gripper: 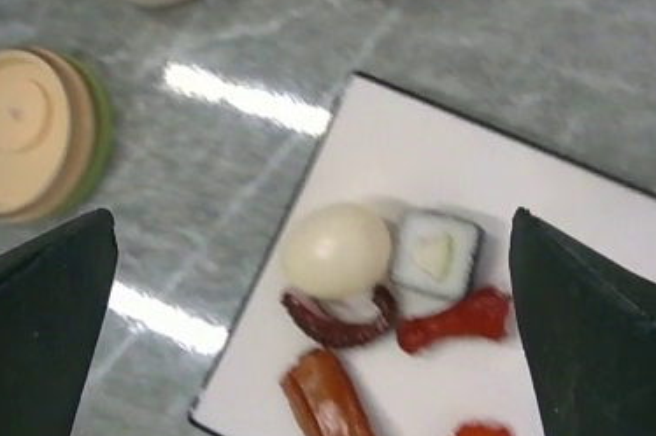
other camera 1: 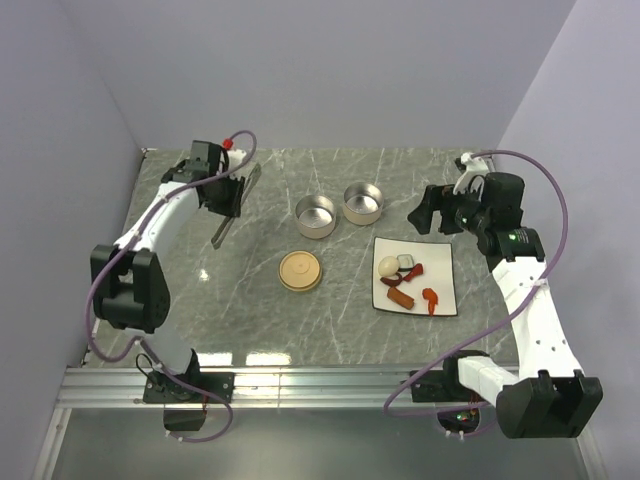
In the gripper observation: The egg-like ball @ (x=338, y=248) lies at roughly 345mm from the camera.
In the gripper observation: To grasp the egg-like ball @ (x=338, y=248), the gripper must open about 57mm.
